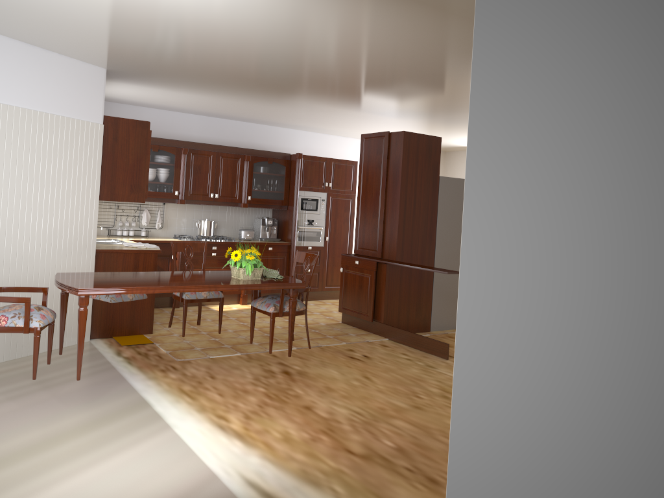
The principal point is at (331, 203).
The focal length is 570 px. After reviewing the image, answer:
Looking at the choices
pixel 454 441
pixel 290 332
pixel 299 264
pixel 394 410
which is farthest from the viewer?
pixel 299 264

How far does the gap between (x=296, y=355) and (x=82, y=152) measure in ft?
8.46

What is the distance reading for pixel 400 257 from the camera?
20.1 feet

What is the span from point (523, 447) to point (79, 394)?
3.08m

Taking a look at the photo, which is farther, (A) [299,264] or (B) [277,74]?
(A) [299,264]

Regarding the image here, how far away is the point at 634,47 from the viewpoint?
1990 mm

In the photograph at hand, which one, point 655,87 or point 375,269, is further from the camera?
point 375,269

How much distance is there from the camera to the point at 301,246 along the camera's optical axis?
7.93m

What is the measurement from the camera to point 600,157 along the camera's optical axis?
1893 mm

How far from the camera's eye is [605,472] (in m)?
1.96

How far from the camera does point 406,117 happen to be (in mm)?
6759

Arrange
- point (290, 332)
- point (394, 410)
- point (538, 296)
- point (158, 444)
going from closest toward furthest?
point (538, 296) → point (158, 444) → point (394, 410) → point (290, 332)

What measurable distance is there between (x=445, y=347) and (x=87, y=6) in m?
3.99

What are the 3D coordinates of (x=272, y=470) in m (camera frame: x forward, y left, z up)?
(2.86, 0.30, -1.33)

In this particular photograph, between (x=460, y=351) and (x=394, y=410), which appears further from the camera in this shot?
(x=394, y=410)

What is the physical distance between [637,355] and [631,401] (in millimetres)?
161

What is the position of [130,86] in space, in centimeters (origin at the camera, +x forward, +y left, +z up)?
(592, 208, 120)

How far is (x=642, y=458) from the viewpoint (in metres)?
2.10

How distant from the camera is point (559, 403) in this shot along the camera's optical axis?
1.80m

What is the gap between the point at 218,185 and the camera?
7324 mm

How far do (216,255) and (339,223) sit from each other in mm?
1908

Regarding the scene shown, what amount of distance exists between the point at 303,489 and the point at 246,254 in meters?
1.95

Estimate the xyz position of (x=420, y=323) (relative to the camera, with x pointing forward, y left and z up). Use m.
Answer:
(6.33, -0.98, -1.33)
